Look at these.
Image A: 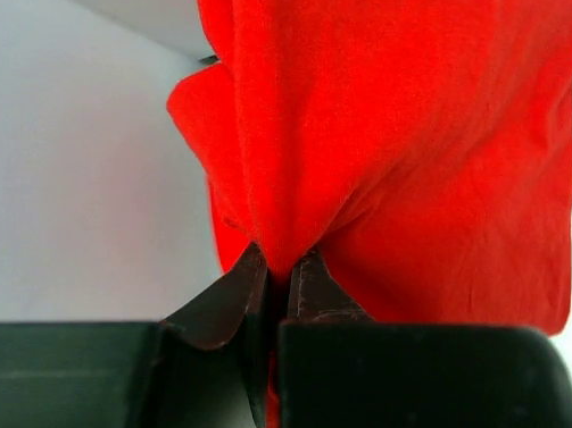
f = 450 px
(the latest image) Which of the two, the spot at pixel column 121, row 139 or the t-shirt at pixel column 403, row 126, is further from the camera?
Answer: spot at pixel column 121, row 139
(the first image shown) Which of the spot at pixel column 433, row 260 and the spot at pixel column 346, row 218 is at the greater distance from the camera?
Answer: spot at pixel column 433, row 260
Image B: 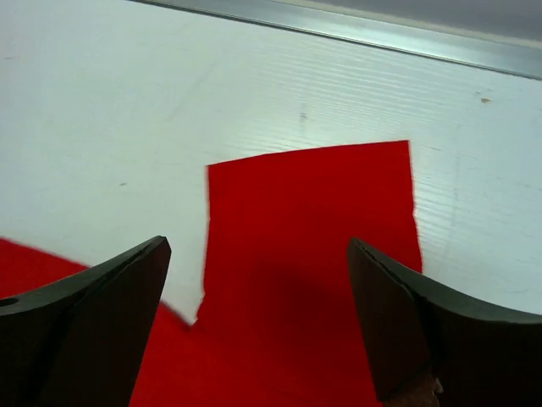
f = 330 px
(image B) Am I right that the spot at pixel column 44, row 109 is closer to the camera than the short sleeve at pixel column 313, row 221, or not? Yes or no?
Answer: No
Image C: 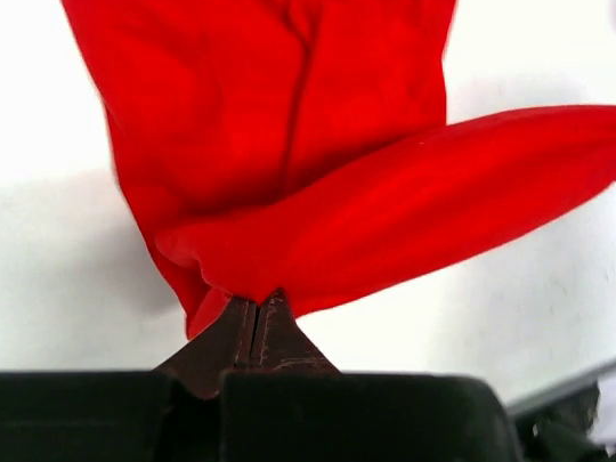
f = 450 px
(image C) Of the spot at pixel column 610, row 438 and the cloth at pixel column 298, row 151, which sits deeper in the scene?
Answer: spot at pixel column 610, row 438
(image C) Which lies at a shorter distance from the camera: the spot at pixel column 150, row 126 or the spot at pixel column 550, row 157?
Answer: spot at pixel column 550, row 157
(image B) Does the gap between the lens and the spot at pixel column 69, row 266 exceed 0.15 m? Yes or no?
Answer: Yes
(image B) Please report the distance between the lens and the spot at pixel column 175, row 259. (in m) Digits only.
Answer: 0.289
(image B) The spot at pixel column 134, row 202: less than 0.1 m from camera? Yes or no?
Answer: No
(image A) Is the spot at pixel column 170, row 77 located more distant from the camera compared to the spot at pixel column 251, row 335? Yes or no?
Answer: Yes
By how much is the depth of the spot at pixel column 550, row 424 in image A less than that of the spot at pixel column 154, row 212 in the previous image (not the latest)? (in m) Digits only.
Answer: 0.266
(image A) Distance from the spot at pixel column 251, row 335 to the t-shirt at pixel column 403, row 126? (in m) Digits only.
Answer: 0.082
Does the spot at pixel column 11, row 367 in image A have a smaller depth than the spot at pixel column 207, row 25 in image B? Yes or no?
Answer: Yes
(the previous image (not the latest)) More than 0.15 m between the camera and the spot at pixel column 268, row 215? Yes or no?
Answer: Yes
